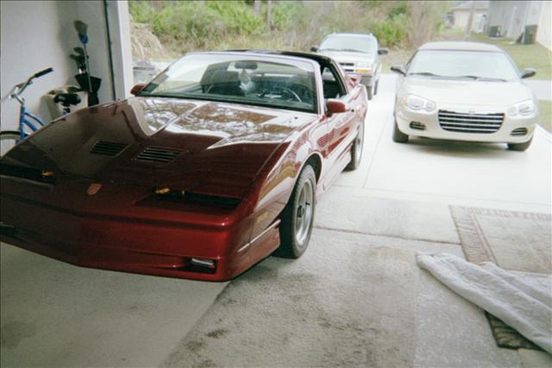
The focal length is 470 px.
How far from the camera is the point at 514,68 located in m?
7.03

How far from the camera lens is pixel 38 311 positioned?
2576mm

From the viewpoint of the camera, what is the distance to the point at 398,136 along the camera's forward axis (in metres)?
7.05

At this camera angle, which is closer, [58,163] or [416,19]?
[58,163]

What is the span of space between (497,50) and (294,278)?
19.7 feet

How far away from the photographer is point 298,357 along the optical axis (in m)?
2.29

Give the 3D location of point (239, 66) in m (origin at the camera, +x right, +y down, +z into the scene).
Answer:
(-0.31, -1.00, 4.06)

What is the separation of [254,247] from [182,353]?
25.0 inches

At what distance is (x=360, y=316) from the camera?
265cm

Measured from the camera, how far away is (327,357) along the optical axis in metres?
2.29

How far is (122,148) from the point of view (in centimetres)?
281

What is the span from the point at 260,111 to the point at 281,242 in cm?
103

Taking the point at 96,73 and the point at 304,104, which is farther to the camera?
the point at 96,73

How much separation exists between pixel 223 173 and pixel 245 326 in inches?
32.5

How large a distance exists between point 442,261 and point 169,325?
1.90 metres

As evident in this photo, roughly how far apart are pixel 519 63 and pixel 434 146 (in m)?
2.99

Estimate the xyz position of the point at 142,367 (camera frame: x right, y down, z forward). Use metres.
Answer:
(-0.61, 0.85, 2.19)

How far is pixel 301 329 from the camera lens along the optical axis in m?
2.51

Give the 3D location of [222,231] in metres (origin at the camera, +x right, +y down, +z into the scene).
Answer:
(-0.26, 0.23, 2.28)

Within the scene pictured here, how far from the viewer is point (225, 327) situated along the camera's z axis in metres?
2.51

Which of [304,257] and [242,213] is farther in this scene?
[304,257]

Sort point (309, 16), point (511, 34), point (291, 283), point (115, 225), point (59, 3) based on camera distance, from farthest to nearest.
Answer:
1. point (309, 16)
2. point (511, 34)
3. point (59, 3)
4. point (291, 283)
5. point (115, 225)

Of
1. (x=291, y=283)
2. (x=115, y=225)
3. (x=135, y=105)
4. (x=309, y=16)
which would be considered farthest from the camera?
(x=309, y=16)
